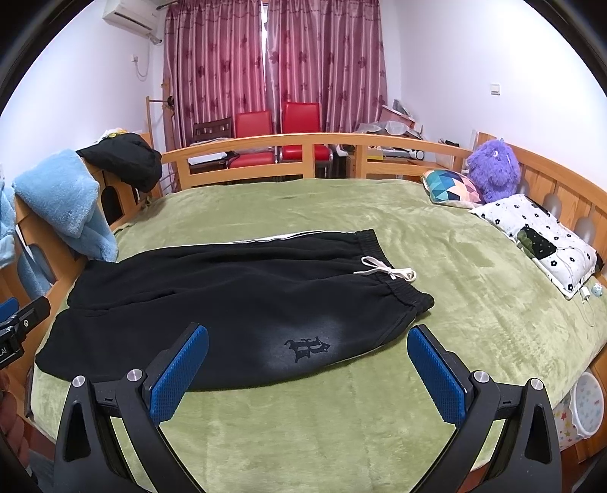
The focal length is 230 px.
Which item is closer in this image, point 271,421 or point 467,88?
point 271,421

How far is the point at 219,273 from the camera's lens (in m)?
0.534

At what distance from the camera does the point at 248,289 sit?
456 millimetres

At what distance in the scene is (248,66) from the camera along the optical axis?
5.660 feet

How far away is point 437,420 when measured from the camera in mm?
251

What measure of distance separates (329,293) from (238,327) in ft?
0.624

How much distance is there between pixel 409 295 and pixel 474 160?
1.157 m

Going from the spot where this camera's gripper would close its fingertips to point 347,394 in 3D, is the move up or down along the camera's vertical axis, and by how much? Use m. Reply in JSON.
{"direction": "down", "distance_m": 0.171}

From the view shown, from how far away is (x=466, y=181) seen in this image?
99.4 centimetres

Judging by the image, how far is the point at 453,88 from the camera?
122.8 cm

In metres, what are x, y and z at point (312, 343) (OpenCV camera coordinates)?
(0.008, 0.146, 0.384)

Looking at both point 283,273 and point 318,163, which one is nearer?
point 283,273

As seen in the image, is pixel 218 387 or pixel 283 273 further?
pixel 283 273

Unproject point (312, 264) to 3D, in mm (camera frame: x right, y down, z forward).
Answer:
(10, 13, 548)

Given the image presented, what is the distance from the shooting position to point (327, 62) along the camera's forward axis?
5.867 feet

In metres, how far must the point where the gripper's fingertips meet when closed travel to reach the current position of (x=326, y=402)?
0.250

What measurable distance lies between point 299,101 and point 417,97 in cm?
121.4

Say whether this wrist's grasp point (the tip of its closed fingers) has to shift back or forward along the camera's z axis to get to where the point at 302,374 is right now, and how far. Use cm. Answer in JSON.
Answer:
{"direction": "forward", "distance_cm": 21.1}

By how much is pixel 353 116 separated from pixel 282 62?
97.9 centimetres

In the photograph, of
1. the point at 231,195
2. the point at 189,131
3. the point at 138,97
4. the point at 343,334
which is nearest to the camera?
the point at 343,334

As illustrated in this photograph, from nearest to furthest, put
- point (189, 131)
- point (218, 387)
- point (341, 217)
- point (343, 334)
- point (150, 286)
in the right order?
point (218, 387) < point (343, 334) < point (150, 286) < point (341, 217) < point (189, 131)

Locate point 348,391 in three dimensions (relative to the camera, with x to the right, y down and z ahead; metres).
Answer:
(0.063, 0.205, 0.317)

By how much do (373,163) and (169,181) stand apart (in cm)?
211.8

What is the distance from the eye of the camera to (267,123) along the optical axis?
1985mm

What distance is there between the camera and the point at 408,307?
42.6 cm

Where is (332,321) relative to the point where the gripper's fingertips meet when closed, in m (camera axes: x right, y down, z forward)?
(0.046, 0.080, 0.299)

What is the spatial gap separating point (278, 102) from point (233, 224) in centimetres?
186.2
